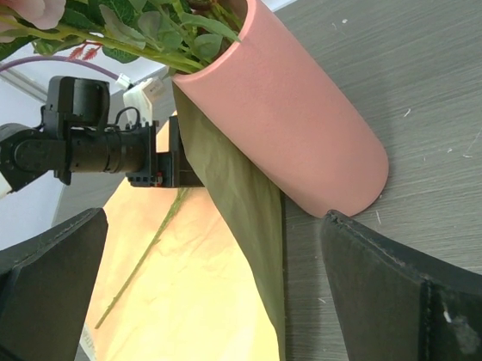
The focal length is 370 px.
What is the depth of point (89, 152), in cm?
45.9
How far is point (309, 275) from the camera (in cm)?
44.0
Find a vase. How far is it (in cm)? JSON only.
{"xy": [266, 94], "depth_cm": 28.2}
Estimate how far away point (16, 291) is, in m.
0.084
